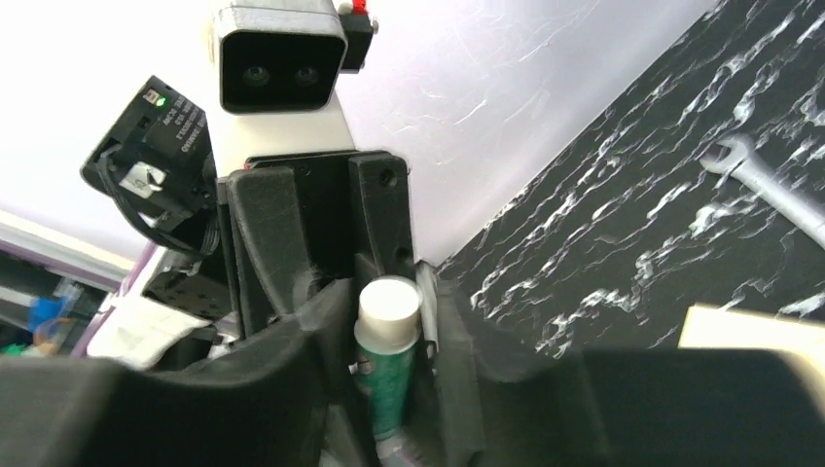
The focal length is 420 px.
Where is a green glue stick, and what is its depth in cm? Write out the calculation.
Location: (387, 328)
Edge pixels: (359, 354), (413, 362)
Size in pixels = sqrt((413 - 359)^2 + (362 - 354)^2) = 55 px
Actual size ≈ 1.7 cm
Distance from the camera = focal length * actual size / size in pixels = 420 * 1.7 / 55 = 13.0 cm
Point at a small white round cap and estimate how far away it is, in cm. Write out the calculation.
Location: (390, 294)
Edge pixels: (390, 276), (390, 347)
Size in pixels = 347 - 276 = 71 px
Actual size ≈ 2.1 cm
Distance from the camera = focal length * actual size / size in pixels = 420 * 2.1 / 71 = 12.4 cm
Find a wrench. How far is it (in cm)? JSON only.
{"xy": [737, 162], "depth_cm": 44.6}
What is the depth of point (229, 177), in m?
0.148
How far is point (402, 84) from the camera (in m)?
0.610
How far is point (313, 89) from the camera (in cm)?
16.3
